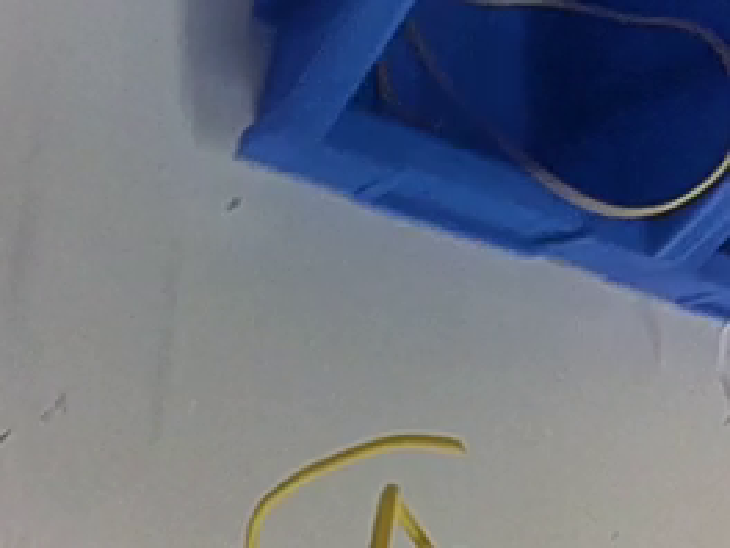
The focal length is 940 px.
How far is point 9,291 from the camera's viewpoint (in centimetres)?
25.9

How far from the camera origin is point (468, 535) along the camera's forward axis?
331mm

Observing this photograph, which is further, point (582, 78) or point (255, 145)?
point (582, 78)

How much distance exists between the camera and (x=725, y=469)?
40.9cm

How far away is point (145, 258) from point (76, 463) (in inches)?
2.57

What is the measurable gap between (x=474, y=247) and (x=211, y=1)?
130 mm

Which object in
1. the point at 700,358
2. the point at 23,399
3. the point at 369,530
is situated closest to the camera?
the point at 23,399

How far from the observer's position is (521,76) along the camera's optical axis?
1.198 feet

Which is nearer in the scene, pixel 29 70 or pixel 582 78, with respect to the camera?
pixel 29 70

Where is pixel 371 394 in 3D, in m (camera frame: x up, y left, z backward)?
(-0.041, -0.002, -0.317)

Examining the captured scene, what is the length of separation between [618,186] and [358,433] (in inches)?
5.03

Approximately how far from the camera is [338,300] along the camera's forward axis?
1.033 feet

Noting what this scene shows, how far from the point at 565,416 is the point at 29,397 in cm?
20.2

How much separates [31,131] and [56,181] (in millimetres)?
17

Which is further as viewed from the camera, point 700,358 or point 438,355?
point 700,358

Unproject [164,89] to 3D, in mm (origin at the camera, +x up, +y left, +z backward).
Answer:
(58, 64, -291)

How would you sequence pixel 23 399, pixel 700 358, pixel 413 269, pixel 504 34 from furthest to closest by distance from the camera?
1. pixel 700 358
2. pixel 504 34
3. pixel 413 269
4. pixel 23 399

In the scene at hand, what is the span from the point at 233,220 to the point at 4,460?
104 mm

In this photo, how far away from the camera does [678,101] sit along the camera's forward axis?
317mm

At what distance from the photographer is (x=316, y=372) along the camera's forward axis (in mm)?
308

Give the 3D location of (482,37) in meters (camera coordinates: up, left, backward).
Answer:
(0.092, -0.046, -0.358)

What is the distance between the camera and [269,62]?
31.2 centimetres

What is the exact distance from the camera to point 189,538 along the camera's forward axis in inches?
10.95
